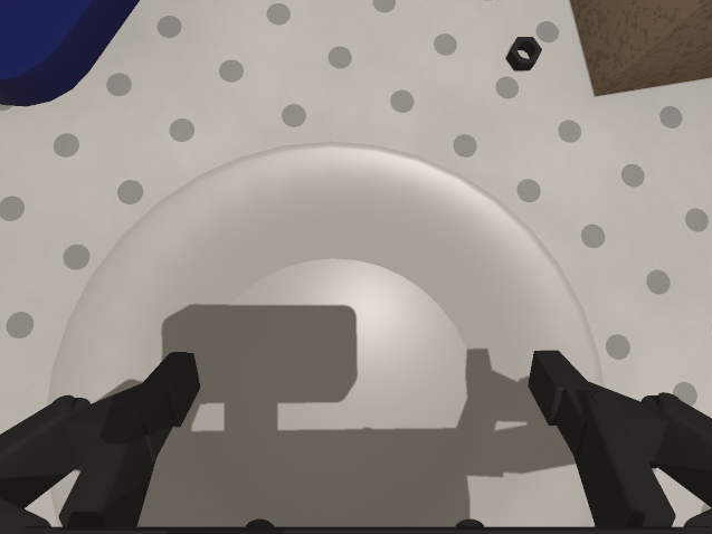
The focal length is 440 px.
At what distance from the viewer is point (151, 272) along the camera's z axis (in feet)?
0.569

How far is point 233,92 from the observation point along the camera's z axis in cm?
20.1

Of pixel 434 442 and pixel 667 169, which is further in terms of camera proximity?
pixel 667 169

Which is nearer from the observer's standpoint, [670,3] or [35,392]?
[670,3]

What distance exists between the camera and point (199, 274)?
0.180 m

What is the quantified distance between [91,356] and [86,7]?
0.141m

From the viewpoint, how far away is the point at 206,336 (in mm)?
184

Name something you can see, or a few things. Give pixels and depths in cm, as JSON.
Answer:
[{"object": "nut", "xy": [527, 47], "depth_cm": 20.7}, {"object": "plate", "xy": [338, 346], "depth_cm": 18.6}]

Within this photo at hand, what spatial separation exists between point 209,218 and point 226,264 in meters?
0.020

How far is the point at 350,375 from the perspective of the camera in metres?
0.185

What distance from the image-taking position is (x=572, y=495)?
0.167 metres

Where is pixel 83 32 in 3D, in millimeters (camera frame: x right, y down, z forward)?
(-114, -98, 186)

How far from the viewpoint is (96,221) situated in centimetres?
19.2

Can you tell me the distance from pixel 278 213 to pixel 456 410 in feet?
0.362

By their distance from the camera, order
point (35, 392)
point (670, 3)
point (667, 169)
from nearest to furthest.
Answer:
point (670, 3) < point (35, 392) < point (667, 169)

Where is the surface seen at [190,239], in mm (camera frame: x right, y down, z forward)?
(-66, -11, 177)

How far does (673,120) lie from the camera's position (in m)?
0.209

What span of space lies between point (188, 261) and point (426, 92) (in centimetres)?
13.0
